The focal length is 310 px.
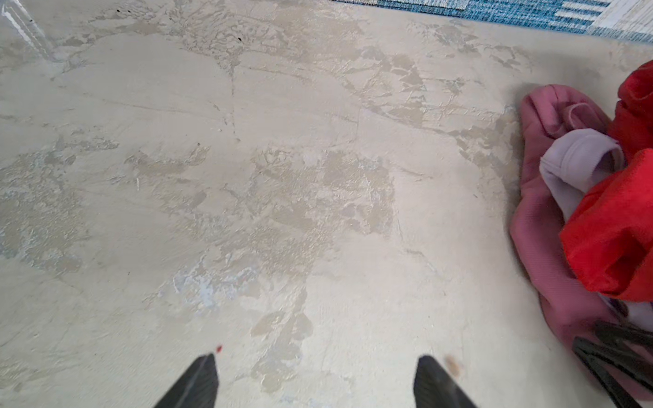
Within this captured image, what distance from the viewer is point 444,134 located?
0.359m

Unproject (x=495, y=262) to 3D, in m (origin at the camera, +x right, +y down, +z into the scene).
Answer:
(0.163, 0.052, 0.312)

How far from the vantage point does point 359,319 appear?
269 millimetres

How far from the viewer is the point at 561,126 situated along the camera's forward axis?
1.139ft

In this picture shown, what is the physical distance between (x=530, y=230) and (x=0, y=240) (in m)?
0.459

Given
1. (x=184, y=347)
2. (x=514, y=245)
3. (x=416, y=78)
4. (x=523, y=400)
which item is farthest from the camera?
(x=416, y=78)

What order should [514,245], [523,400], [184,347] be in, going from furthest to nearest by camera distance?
[514,245] > [523,400] > [184,347]

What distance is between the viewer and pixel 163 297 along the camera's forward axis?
0.816 feet

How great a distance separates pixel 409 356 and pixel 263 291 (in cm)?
13.1

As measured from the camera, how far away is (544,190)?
31.4cm

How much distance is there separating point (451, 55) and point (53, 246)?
1.533 feet

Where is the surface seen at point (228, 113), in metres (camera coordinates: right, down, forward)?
(-0.102, -0.088, 0.322)

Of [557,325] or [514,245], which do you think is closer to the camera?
[557,325]

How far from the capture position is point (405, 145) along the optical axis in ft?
1.128

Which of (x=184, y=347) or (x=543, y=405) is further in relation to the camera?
(x=543, y=405)

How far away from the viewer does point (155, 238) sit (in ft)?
0.866

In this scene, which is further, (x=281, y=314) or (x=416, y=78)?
(x=416, y=78)

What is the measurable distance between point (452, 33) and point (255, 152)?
316 mm

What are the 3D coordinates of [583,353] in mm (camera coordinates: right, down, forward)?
(205, 112, 262)

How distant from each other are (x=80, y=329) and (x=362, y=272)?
8.83 inches

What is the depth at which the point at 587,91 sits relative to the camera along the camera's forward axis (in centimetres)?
42.6

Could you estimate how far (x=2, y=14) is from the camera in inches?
12.71

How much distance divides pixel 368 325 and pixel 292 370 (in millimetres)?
70
